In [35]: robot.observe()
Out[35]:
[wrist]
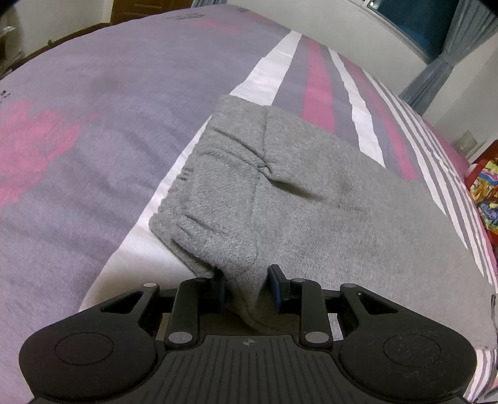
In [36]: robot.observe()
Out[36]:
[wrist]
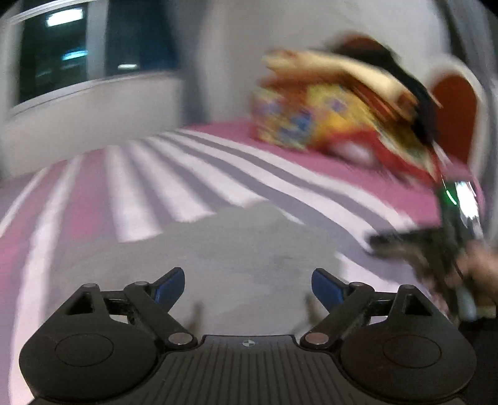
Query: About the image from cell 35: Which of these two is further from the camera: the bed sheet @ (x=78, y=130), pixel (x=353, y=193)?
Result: pixel (x=353, y=193)
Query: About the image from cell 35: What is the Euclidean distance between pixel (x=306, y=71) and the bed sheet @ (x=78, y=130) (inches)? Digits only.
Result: 17.6
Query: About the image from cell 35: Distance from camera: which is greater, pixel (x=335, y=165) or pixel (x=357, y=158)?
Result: pixel (x=357, y=158)
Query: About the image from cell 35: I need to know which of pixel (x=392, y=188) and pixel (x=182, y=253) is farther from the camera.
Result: pixel (x=392, y=188)
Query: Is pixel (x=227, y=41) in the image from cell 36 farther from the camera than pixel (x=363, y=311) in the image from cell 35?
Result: Yes
